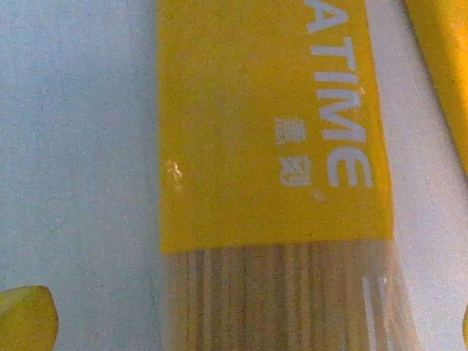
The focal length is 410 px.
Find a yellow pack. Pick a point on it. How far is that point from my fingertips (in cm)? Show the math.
Where the fingertips would meet: at (258, 312), depth ≈ 9.3 cm
Yellow pack: at (275, 155), depth ≈ 12.3 cm
Ahead = object depth − fingertip depth = 12.3 − 9.3 = 3.0 cm
Right of the fingertips ≈ 0.5 cm
Down from the fingertips ≈ -3.6 cm
Straight-line distance = √(ahead² + right² + down²) = √(3.0² + 0.5² + (-3.6)²) = 4.7 cm
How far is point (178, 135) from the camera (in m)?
0.128
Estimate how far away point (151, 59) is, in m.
0.154
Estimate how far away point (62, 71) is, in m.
0.143
